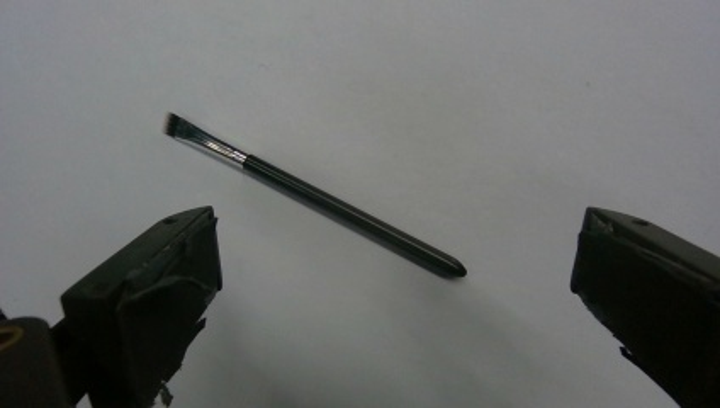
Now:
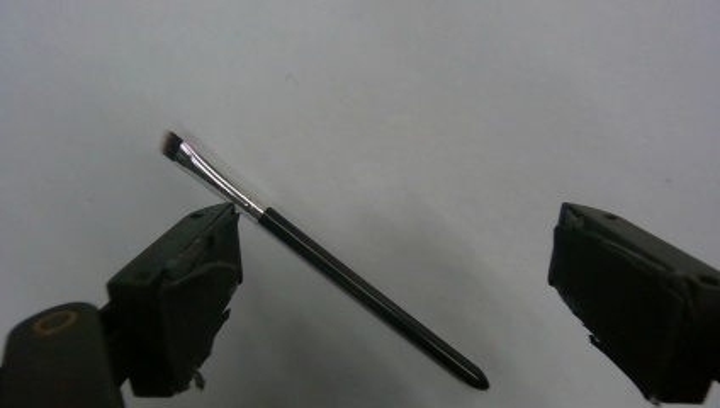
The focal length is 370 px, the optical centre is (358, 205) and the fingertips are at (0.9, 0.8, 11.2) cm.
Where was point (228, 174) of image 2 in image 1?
[217, 137]
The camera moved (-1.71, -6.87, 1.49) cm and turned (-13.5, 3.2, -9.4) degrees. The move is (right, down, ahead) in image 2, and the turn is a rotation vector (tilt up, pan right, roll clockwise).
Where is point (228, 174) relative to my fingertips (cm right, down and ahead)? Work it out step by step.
Same point in image 1: (217, 137)
Lens distortion: small
With the camera's turn undone = (217, 137) rotated by (13.5, -3.2, 9.4) degrees = (202, 11)
Parallax in y = 11 - 174 = -163 px
Pixels from centre = 11 - 205 = -194 px
Depth = (focal length * move down - pixels from centre * move ahead) / parallax = (370 * (-6.87) - (-194) * 1.49) / (-163) = (-2541.9 - (-289.06)) / (-163) = -2252.84 / (-163) = 13.8 cm
Right of the camera = (x - centre x) * depth / focal length = (228 - 358) * 13.8 / 370 = -4.8 cm
Down from the camera = (y - centre y) * depth / focal length = (174 - 205) * 13.8 / 370 = -1.2 cm
From the fingertips = (right, down, depth) - fingertips = (-4.8, -1.2, 13.8) - (0.9, 0.8, 11.2) = (-5.7, -2.0, 2.6) cm
Between the fingers? no
